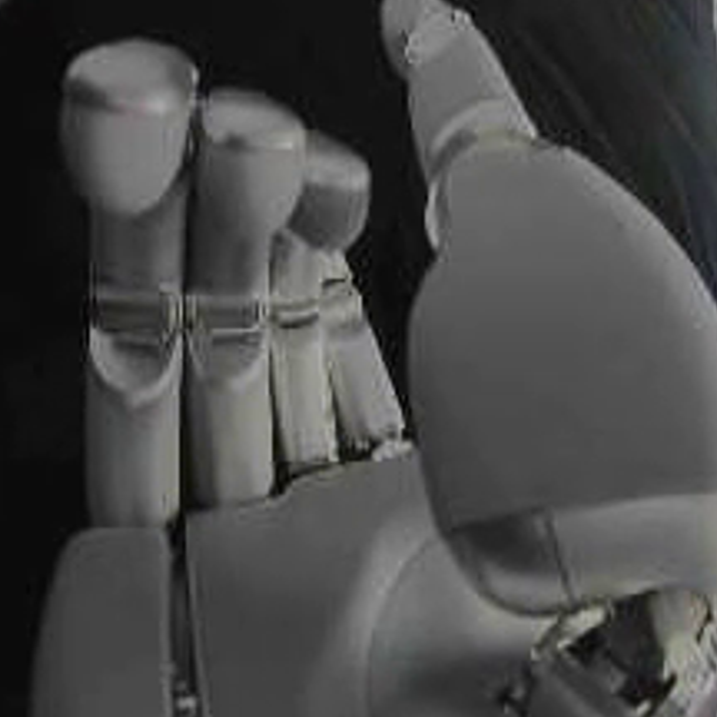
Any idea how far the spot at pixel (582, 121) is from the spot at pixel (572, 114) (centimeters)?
4.3 centimeters
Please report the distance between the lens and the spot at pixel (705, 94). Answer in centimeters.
149.6 centimeters
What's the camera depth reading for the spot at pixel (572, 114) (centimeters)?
90.9 centimeters
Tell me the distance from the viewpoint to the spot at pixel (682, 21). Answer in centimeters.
150.9 centimeters
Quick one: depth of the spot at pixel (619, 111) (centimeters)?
103.2 centimeters
